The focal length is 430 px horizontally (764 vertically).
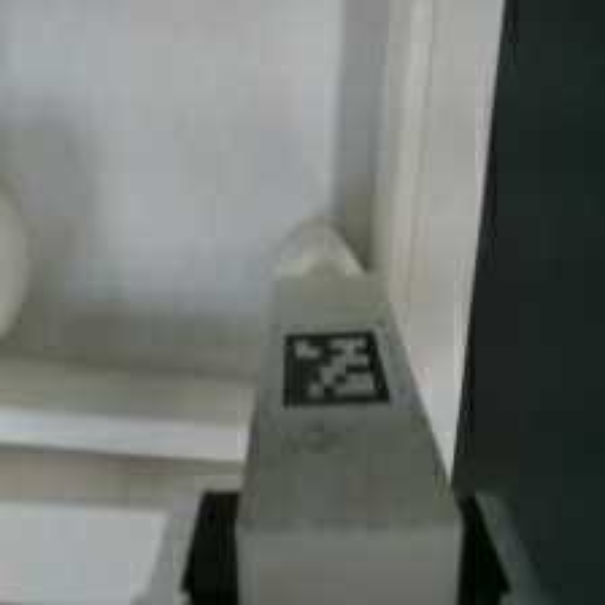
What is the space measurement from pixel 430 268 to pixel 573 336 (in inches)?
3.21

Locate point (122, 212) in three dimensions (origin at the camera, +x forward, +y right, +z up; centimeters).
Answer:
(14.4, -6.2, 1.6)

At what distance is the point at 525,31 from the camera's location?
6.06 inches

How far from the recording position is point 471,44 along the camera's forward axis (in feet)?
0.408

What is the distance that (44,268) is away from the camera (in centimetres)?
14.4

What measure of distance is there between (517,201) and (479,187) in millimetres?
42

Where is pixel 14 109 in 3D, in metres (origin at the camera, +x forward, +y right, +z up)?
(0.137, -0.094, 0.034)

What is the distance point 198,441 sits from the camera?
0.131 metres

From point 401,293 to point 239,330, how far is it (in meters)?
0.058

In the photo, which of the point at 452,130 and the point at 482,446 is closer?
the point at 452,130

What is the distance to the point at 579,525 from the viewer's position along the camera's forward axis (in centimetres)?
18.6

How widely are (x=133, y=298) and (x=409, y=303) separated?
9.3cm

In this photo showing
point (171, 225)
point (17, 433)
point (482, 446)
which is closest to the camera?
point (17, 433)

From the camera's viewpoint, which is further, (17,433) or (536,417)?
(536,417)

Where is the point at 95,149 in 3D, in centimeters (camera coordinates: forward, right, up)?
(14.1, -6.9, 2.7)

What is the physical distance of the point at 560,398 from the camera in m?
0.176

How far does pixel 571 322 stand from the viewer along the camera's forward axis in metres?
0.172

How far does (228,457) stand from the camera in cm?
13.3

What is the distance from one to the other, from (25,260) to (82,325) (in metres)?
0.021

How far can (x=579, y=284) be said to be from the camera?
0.170m

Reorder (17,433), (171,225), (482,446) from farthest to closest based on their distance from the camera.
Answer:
(482,446)
(171,225)
(17,433)

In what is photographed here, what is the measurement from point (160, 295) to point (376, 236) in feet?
0.250

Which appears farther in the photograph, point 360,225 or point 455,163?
point 360,225
